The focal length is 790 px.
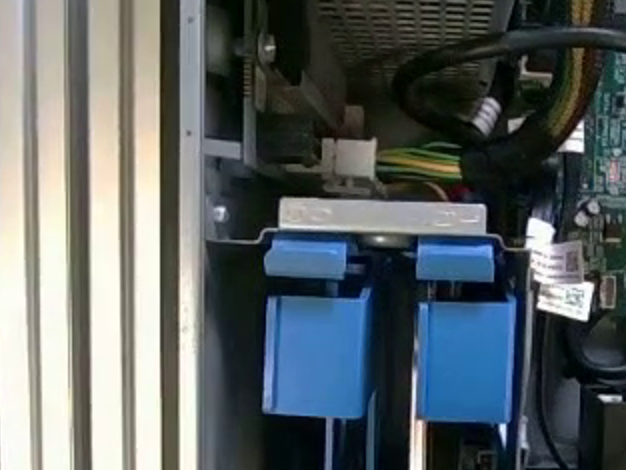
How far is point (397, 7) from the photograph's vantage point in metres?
0.205

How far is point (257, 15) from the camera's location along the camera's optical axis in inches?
7.59

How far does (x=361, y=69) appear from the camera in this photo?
0.900 ft

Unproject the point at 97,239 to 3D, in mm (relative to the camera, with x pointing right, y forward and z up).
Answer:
(-90, 353, -3)

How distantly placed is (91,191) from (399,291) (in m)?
0.200

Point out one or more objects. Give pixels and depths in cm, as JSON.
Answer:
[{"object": "disk", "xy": [467, 355], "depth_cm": 16.8}]

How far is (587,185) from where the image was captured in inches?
11.73

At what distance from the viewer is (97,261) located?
353mm

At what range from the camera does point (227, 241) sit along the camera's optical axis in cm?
17.5

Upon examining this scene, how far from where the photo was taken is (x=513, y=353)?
0.168 m

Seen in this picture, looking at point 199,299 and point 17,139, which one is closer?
point 199,299

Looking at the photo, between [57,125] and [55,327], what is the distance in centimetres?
8.5

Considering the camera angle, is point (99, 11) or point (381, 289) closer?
point (381, 289)

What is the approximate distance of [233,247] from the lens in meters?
0.177

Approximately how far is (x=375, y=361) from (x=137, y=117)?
0.666ft

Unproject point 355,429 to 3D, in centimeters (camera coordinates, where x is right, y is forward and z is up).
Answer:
(1.1, 20.9, -5.2)

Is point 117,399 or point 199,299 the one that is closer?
point 199,299

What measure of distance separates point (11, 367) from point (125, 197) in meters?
0.090
